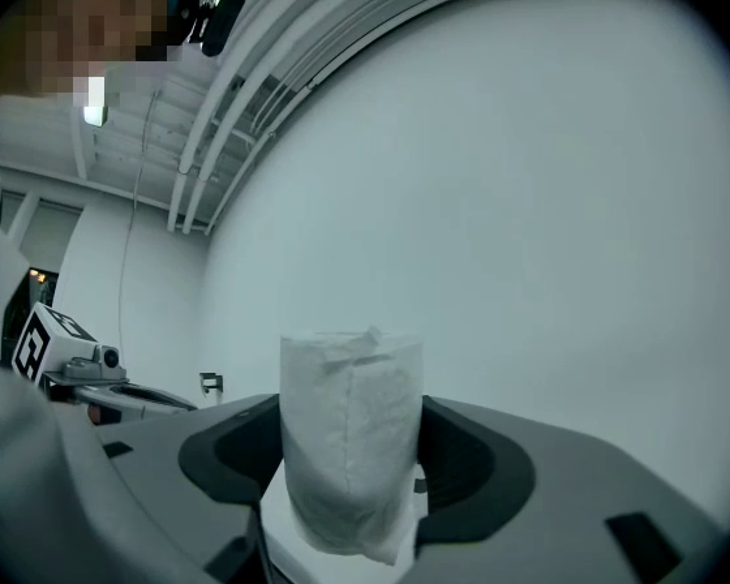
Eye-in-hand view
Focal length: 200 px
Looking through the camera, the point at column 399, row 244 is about 38 cm away.
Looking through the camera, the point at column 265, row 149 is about 129 cm away.
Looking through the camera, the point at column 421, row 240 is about 35 cm away.
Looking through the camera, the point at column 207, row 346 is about 125 cm away.
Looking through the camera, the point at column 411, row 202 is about 38 cm away.
